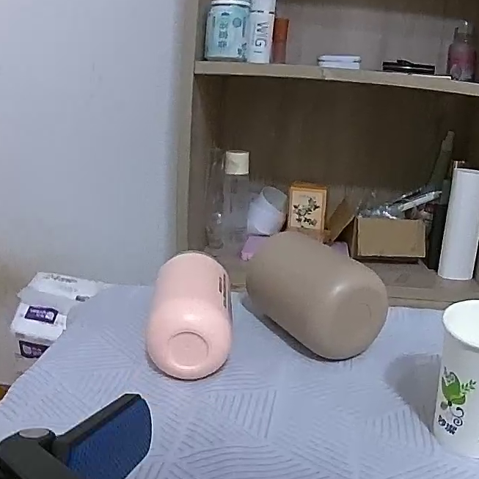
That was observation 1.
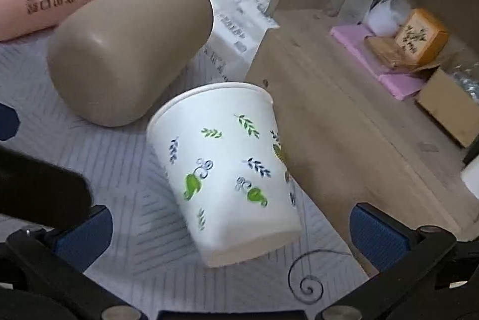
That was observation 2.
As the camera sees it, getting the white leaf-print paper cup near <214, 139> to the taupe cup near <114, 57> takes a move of 5.2 cm to the left, 4.2 cm up and 0.6 cm forward.
